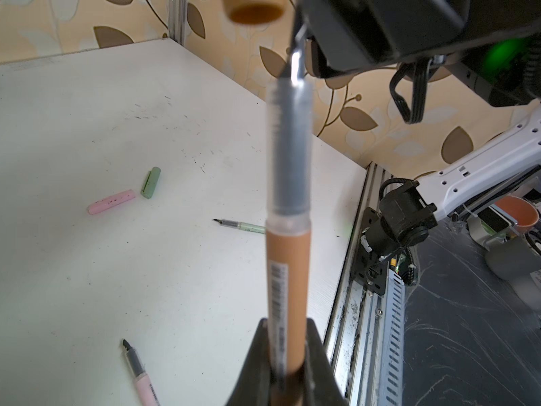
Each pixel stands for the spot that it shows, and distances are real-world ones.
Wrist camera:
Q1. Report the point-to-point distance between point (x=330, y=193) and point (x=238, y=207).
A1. 9.1 inches.

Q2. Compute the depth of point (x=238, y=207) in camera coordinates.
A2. 16.6 inches.

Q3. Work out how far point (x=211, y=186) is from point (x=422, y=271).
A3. 18.8 inches.

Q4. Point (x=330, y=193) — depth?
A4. 20.9 inches.

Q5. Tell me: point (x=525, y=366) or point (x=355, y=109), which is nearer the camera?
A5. Point (x=525, y=366).

